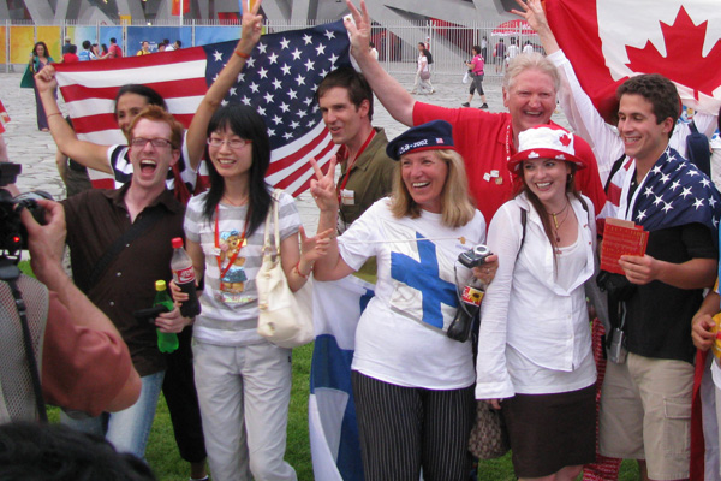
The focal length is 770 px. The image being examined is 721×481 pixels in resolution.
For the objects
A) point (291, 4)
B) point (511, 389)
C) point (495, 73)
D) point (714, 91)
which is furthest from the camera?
point (291, 4)

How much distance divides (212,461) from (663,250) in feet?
7.87

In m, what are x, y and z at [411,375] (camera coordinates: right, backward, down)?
(0.23, -3.43, 0.60)

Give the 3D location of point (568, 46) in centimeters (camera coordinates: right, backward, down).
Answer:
(137, -505, -128)

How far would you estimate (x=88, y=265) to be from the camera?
3736mm

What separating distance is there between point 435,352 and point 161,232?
1.45 m

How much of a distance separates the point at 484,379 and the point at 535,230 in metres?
0.71

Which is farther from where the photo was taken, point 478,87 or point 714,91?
point 478,87

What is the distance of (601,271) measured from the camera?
145 inches

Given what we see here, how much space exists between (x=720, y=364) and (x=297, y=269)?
1.90m

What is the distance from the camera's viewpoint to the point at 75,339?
206cm

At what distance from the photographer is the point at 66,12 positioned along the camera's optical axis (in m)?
47.4

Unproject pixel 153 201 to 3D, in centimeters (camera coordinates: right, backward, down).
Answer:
(-103, -380, -19)

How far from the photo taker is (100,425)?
370cm

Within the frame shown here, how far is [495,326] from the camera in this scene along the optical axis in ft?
11.3

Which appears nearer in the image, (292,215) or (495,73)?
(292,215)

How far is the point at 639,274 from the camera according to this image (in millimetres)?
3293

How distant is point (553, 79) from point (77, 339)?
2.88 metres

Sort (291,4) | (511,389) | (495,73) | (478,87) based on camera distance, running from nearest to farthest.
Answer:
(511,389), (478,87), (495,73), (291,4)

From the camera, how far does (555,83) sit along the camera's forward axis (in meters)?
4.08

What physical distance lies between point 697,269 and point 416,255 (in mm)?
1244

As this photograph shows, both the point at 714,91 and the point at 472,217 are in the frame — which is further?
the point at 714,91

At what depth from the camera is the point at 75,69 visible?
4.89 m
